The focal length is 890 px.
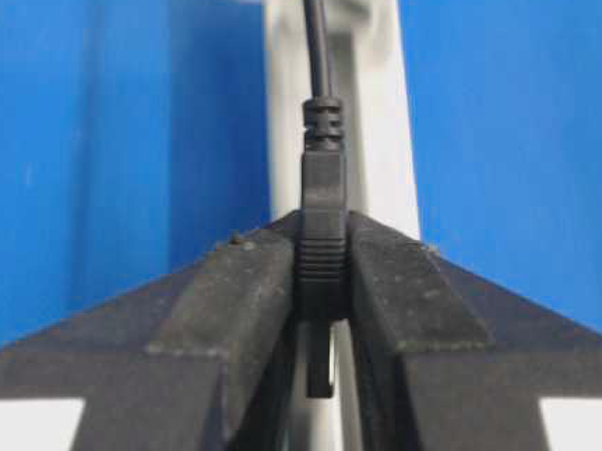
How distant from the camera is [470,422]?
0.067 metres

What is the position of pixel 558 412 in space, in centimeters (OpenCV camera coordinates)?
(2.0, 1.4, 6.8)

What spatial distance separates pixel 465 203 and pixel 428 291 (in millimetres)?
115

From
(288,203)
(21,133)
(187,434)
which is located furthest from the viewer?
(21,133)

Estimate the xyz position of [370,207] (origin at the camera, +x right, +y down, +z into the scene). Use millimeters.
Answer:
(14, -4, 178)

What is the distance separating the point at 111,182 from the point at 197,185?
0.064ft

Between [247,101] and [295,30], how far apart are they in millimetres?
29

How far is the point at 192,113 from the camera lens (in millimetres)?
209

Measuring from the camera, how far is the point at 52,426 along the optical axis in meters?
0.067

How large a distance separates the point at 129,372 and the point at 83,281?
4.96 inches

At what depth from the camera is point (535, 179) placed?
211 millimetres

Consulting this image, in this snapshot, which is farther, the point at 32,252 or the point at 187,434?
the point at 32,252

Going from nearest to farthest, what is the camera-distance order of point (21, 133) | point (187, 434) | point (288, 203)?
point (187, 434) → point (288, 203) → point (21, 133)

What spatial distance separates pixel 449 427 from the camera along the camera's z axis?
0.219 ft

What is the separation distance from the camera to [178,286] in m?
0.098

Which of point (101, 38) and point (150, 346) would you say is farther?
point (101, 38)

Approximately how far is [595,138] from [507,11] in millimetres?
40

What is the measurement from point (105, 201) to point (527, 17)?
0.115 metres

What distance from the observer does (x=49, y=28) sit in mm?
215

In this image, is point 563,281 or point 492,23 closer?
point 563,281

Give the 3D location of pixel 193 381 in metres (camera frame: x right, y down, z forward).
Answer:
(-0.009, 0.013, 0.072)

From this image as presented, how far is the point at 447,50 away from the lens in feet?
0.723

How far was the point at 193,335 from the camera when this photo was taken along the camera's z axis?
8.2 centimetres
